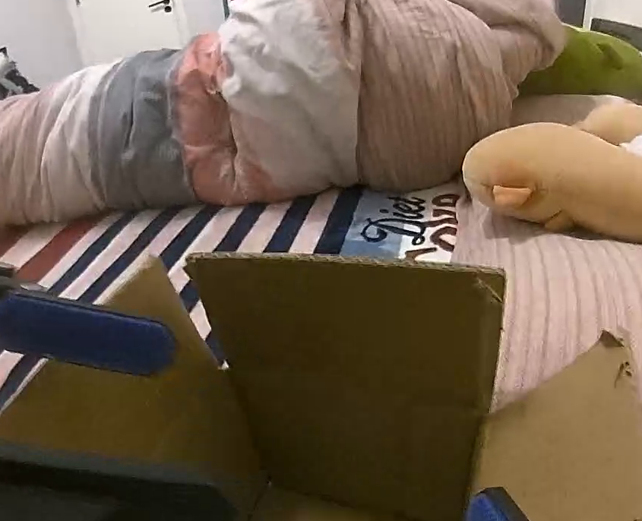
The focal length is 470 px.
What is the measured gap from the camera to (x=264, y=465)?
0.874 ft

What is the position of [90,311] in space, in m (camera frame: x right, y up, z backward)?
(-0.067, -0.012, -0.123)

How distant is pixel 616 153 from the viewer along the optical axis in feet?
1.168

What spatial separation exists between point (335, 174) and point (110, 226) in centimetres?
35.0

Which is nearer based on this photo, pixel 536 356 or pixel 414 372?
pixel 414 372

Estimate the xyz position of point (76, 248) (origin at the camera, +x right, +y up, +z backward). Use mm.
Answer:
(-360, 31, -631)

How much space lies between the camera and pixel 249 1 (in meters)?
0.548

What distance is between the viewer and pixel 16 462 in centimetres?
5.0

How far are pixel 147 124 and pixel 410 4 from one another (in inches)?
15.15

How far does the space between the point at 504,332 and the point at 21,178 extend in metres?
0.711

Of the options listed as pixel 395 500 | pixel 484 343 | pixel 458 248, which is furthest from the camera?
pixel 458 248

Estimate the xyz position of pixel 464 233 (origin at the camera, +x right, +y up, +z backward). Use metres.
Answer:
(0.163, 0.035, -0.520)

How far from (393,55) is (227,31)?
0.218 metres

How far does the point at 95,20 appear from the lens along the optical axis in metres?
2.830

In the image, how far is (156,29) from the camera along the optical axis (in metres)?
2.842

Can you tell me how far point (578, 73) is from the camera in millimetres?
621

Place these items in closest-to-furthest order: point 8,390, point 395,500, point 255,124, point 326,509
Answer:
point 395,500
point 326,509
point 8,390
point 255,124

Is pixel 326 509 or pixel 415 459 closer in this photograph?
pixel 415 459

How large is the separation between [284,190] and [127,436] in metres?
0.508

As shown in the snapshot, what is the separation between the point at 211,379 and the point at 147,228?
0.484 m

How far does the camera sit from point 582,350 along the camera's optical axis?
0.251 metres

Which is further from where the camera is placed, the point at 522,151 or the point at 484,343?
the point at 522,151

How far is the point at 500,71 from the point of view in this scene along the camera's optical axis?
1.687 ft
